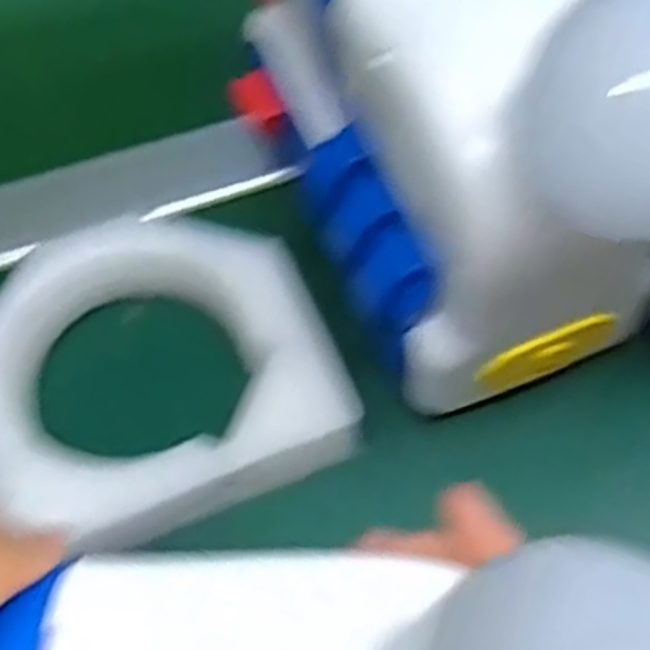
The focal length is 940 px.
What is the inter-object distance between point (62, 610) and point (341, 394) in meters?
0.144

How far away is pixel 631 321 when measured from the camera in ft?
1.146

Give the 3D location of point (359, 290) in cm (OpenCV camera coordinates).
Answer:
(1.2, -1.2, 31.7)

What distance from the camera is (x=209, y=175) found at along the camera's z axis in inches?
16.87

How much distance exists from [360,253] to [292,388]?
5.4 cm

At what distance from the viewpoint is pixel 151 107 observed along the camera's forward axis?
501 millimetres

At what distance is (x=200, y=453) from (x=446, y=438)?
109 millimetres

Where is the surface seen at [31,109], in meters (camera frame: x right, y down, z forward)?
(-0.149, -0.110, 0.487)

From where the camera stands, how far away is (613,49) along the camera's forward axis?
0.213 metres

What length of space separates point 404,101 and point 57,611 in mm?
168

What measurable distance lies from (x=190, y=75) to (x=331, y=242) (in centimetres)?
21.6

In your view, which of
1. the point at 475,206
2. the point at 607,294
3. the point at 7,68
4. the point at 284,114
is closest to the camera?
the point at 475,206

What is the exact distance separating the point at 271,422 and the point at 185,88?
0.797ft

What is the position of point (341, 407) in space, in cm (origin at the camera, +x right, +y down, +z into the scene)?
(0.6, 2.9, 33.0)

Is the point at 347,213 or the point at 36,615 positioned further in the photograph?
the point at 347,213

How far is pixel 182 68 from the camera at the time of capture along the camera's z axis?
0.500m

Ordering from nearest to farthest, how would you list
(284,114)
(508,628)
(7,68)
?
(508,628) → (284,114) → (7,68)

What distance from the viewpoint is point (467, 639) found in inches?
6.14

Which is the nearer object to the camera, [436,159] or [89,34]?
[436,159]

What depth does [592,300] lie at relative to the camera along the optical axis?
0.317m

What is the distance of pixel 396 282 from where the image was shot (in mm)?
310

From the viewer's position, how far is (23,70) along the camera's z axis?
47.8 centimetres
